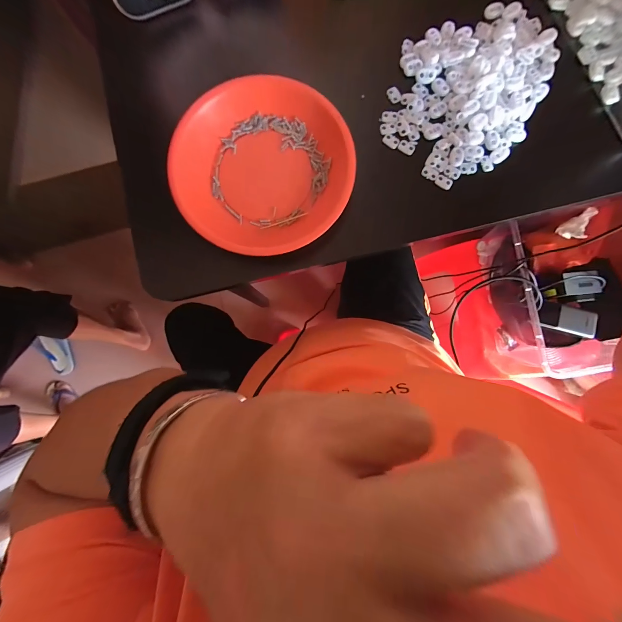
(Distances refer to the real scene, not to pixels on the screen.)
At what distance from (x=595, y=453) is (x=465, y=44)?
1.400 ft

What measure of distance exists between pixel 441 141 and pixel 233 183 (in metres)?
0.25

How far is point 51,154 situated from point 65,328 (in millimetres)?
1068

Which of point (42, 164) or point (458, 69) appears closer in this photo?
point (458, 69)

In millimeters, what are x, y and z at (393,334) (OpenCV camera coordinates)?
(116, 33, 382)

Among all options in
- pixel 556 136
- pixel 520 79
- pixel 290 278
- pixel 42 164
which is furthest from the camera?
pixel 42 164

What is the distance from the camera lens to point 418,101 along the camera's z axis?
0.32m

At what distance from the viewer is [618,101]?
1.033 ft

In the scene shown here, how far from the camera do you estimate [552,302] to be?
1.809ft

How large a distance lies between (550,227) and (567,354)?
10.51 inches

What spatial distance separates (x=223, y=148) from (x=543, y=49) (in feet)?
1.28

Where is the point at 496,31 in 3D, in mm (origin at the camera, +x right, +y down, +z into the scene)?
(219, -328, 319)

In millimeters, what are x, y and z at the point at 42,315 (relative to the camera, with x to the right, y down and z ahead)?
(-609, 11, 626)

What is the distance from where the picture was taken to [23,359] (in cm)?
110.5

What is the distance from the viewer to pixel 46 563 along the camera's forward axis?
15.5 cm

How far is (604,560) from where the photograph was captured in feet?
0.40

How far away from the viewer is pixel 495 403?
0.19 metres

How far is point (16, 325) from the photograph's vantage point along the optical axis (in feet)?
1.77

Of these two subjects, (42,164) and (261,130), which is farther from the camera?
(42,164)

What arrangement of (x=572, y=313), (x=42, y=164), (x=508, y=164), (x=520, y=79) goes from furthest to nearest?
(x=42, y=164) > (x=572, y=313) > (x=508, y=164) > (x=520, y=79)

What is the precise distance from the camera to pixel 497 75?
0.31m

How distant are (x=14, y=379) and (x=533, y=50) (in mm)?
1721

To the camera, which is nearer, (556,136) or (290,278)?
(556,136)
